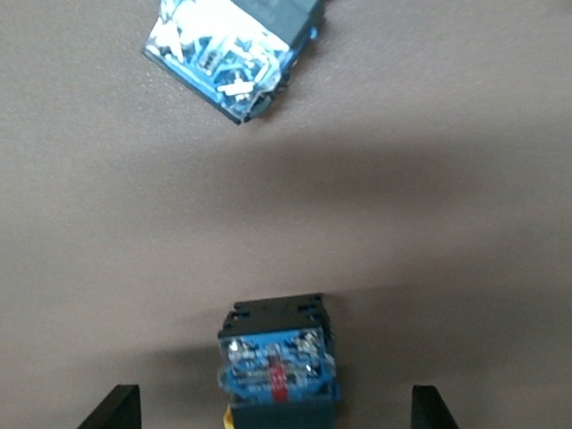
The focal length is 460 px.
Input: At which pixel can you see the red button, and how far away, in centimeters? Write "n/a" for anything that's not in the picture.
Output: <279, 389>, 14.9 cm
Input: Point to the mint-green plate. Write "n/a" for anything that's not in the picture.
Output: n/a
